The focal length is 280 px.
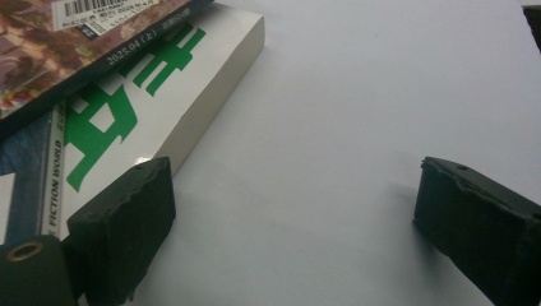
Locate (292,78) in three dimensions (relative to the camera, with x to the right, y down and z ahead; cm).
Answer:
(1.1, -3.5, 13.2)

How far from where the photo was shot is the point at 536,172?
0.344 feet

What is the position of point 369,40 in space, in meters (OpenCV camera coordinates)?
(0.051, -0.058, 0.143)

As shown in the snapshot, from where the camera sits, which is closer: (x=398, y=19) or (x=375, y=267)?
(x=375, y=267)

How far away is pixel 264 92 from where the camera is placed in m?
0.128

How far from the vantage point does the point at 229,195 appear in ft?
0.344

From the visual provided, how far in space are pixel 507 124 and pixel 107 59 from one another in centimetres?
16.0

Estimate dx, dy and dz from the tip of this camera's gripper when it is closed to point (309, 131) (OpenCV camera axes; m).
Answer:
(0.008, -0.015, 0.005)

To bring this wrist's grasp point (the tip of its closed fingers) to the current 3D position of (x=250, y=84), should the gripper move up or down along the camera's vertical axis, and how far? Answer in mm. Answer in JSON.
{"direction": "up", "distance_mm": 38}

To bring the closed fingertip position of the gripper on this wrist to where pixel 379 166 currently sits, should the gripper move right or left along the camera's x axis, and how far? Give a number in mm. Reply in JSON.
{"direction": "right", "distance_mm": 34}

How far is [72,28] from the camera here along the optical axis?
4.07 inches

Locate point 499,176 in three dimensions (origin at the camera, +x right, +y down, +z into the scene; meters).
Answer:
(0.087, 0.009, 0.105)

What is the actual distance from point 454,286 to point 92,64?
5.56 inches

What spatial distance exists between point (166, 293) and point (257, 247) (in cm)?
3.2

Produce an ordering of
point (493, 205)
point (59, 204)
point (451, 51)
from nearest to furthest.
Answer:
point (493, 205)
point (59, 204)
point (451, 51)

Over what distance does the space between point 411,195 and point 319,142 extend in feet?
0.131

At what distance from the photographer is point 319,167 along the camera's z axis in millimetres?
109

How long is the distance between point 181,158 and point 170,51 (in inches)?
1.83

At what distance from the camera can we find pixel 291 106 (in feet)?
0.407

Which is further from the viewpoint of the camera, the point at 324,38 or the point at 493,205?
the point at 324,38

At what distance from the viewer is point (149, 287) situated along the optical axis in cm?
9.0

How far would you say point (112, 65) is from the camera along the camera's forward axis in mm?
101

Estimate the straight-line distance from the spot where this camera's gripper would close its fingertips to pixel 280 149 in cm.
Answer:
0.9

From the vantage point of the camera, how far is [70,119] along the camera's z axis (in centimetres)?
10.1

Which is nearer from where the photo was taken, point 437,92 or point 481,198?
point 481,198

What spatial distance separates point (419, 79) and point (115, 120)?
13.1 cm

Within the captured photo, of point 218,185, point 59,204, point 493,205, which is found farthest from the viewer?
point 218,185
